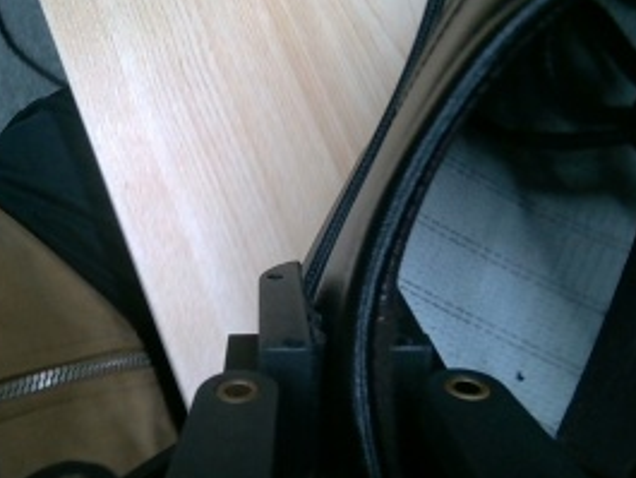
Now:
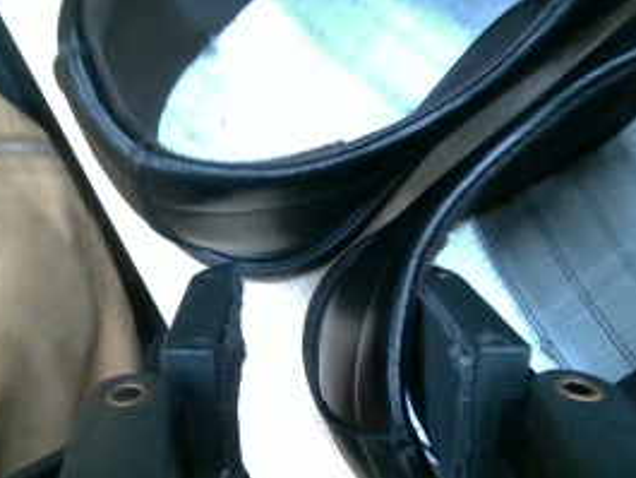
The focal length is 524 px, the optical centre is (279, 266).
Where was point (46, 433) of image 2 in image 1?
out of view
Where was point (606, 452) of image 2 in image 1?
on the gripper
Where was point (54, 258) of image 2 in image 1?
out of view
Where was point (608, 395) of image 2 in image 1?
on the gripper
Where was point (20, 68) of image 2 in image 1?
[116, 256]
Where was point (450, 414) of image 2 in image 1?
on the gripper
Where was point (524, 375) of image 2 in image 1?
on the gripper
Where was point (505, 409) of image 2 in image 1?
on the gripper
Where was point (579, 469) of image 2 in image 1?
on the gripper
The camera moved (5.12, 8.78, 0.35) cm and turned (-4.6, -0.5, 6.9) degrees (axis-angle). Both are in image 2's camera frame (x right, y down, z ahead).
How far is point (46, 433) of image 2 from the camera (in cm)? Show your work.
Match in image 1: out of view, so can't triangulate
Estimated depth ≈ 21.1 cm
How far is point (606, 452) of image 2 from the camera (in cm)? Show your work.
Match in image 1: it moves with the camera, so can't triangulate
Estimated depth ≈ 5.7 cm
